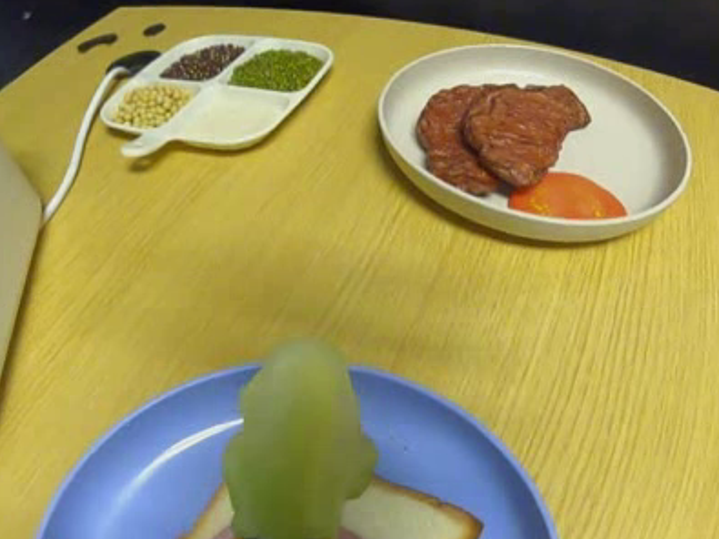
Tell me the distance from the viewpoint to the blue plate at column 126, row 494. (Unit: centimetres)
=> Approx. 21.1 centimetres.
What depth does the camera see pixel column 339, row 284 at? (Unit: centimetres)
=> Approx. 30.4 centimetres.
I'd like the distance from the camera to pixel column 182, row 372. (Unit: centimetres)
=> Approx. 27.0 centimetres.
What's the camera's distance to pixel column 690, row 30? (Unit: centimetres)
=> Approx. 44.6 centimetres.
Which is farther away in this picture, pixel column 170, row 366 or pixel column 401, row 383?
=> Pixel column 170, row 366.
